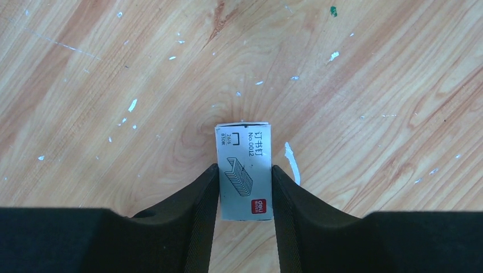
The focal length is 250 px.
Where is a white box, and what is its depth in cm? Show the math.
Position in the image: (244, 137)
Endpoints: (242, 122), (245, 220)
Size in the image = √((245 - 242)² + (220 - 122)²) = 98 px
Physical size ≈ 5.5 cm
Depth = focal length · physical size / size in the image = 250 · 5.5 / 98 = 14.0 cm
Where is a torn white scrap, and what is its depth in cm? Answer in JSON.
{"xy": [289, 153], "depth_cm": 15.2}
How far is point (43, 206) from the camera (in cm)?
16.1
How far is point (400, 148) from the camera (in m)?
0.149
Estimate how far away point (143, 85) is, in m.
0.150
